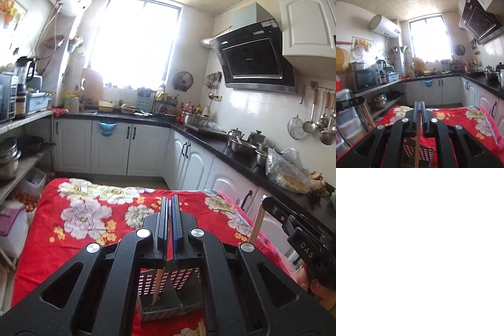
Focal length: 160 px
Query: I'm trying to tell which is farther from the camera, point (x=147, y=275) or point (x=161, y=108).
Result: Point (x=161, y=108).
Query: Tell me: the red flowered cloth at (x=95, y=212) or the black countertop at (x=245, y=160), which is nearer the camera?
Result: The red flowered cloth.
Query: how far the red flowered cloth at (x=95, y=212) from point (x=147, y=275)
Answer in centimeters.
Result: Roughly 30.9 centimeters.
